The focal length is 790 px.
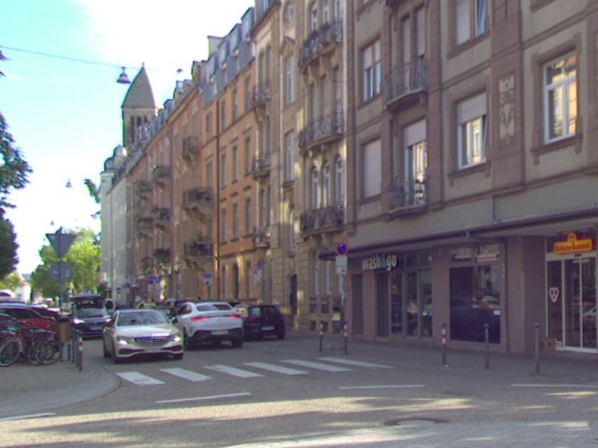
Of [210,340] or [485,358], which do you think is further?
[210,340]

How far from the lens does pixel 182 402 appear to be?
1253 centimetres

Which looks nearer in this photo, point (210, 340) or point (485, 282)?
point (485, 282)

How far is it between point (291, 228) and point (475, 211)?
17507 millimetres

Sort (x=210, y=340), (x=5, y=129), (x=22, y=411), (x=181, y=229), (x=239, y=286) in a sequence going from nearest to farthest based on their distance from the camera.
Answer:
(x=22, y=411)
(x=5, y=129)
(x=210, y=340)
(x=239, y=286)
(x=181, y=229)

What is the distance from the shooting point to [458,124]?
76.0ft

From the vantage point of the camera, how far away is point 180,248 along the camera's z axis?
62.5m

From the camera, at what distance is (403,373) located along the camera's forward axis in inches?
612

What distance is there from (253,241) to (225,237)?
384 inches

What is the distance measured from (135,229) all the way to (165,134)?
52.2ft

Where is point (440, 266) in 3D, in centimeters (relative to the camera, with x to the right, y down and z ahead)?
(424, 122, 2329)

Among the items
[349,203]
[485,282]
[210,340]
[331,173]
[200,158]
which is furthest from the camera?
[200,158]

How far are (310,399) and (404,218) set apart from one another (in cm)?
1482

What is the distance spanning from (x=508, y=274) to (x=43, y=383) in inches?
433

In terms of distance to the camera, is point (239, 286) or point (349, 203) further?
point (239, 286)

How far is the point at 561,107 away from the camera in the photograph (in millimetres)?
18464

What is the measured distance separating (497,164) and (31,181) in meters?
11.2

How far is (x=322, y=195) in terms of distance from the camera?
33888 mm

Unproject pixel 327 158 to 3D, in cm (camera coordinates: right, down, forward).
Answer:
(124, -259, 3304)

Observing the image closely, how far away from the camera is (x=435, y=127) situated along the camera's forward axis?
78.2 ft

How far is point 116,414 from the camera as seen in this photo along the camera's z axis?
1111 cm

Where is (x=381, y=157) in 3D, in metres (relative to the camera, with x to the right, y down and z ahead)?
(2.91, -2.23, 27.69)

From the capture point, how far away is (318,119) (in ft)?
112
